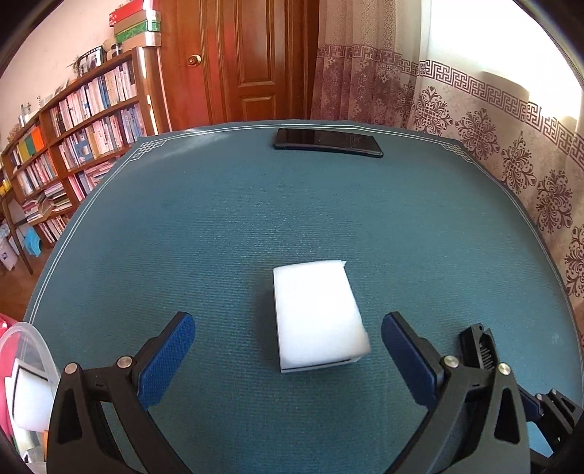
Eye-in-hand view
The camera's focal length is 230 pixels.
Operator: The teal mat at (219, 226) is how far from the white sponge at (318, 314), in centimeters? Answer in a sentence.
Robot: The direct distance between the white sponge at (318, 314) and the teal mat at (219, 226) works out to 12.8 centimeters.
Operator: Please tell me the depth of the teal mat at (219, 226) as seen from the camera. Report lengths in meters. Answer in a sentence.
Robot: The teal mat at (219, 226) is at a depth of 0.199 meters.
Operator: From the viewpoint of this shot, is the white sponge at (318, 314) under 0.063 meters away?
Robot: no
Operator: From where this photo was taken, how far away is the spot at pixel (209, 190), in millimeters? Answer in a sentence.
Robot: Looking through the camera, the spot at pixel (209, 190) is about 238 millimeters away.
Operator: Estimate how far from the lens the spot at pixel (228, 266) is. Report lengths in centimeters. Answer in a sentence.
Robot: The z-distance from the camera to the spot at pixel (228, 266) is 17.0 centimeters.
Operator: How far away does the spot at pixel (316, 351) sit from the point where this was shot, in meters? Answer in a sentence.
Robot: The estimated depth of the spot at pixel (316, 351) from the camera is 0.102 meters.
